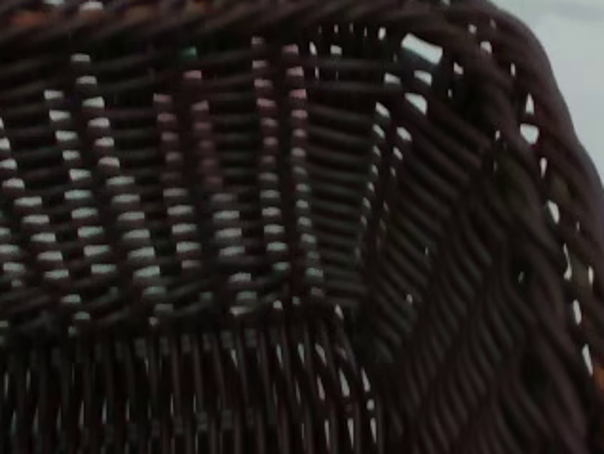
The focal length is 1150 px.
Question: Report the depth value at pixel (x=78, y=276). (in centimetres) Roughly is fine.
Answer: It's roughly 34 cm from the lens.

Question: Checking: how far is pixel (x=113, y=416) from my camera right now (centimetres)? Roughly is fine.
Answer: 33 cm or so.

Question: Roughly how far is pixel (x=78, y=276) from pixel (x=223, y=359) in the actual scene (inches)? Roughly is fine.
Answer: That's roughly 2 in.

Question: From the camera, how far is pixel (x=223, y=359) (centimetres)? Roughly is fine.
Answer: 35 cm or so.

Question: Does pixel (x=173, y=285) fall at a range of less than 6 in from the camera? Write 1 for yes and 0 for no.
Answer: 0

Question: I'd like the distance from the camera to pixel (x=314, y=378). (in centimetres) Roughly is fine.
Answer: Its depth is about 35 cm.

